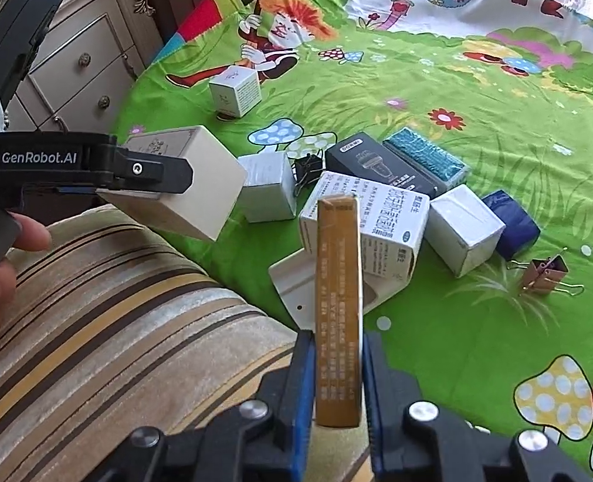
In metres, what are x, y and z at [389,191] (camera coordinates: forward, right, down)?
(0.206, 0.054, -0.029)

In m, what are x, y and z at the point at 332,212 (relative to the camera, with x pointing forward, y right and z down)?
(0.123, 0.012, -0.010)

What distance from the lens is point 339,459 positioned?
0.13 m

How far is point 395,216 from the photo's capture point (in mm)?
195

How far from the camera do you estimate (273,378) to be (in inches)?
3.77

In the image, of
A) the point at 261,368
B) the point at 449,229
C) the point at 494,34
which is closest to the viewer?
the point at 261,368

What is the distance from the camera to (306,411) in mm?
86

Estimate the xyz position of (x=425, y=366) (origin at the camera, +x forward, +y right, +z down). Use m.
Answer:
(0.207, 0.080, 0.079)

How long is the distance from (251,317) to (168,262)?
7.4 centimetres

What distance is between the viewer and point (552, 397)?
0.564 ft

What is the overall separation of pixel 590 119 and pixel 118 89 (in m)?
0.84

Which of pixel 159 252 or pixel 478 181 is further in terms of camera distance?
pixel 478 181

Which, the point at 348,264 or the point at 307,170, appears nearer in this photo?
the point at 348,264

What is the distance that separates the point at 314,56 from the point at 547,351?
0.44m

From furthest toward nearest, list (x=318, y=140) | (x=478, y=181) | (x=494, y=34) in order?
(x=494, y=34)
(x=318, y=140)
(x=478, y=181)

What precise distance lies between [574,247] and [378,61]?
32.7 cm

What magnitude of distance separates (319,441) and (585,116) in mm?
439

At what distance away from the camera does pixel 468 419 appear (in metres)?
0.18

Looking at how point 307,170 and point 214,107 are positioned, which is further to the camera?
point 214,107

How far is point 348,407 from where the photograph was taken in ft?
0.35

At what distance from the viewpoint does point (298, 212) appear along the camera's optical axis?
0.959 feet

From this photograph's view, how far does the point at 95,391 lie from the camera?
0.463ft

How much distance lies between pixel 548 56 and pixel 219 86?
46.7 centimetres
